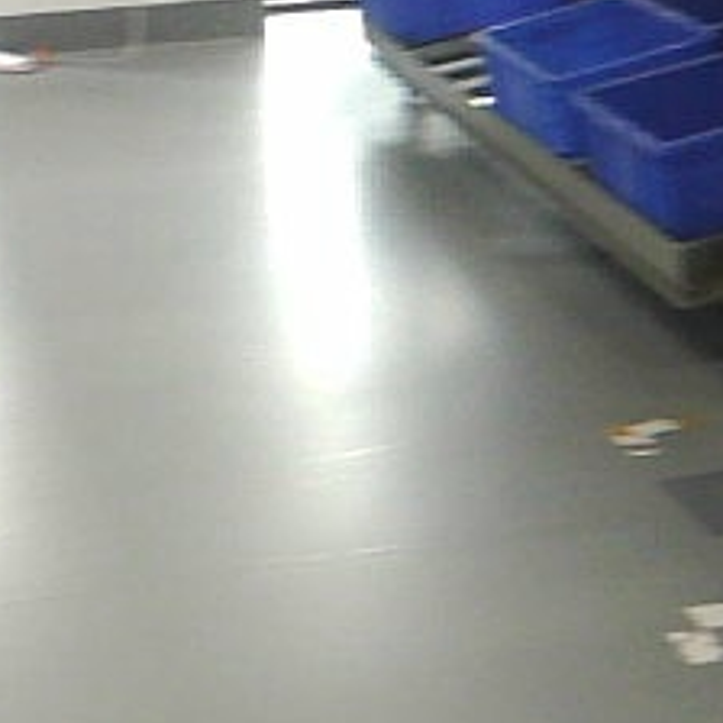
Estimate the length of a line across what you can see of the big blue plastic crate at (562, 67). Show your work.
Actual span ≈ 34.9 cm
Edge pixels: (506, 114), (646, 0)
Span in the image = √((646 - 506)² + (114 - 0)²) = 181 px
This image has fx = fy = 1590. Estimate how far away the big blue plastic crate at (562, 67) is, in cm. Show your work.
Depth = focal length × actual span / span in the image = 1590 × 34.9 / 181 = 306.6 cm
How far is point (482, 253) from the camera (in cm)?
302.7
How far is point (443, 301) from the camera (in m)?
2.82
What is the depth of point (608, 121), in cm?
250.3
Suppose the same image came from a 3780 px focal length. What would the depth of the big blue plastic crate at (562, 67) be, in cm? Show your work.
Depth = focal length × actual span / span in the image = 3780 × 34.9 / 181 = 728.9 cm
